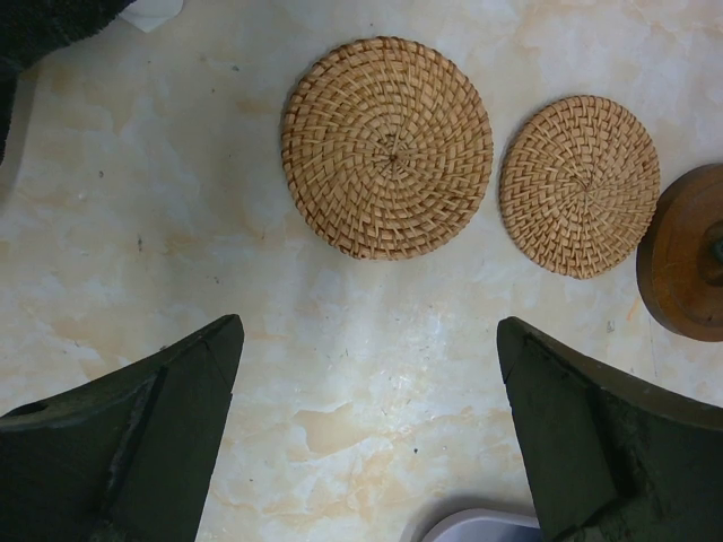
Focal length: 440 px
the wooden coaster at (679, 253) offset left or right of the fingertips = 18.1 cm right
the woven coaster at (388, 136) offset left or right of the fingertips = 0.8 cm right
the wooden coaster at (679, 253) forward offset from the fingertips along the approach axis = 9.4 cm
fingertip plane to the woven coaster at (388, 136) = 10.8 cm
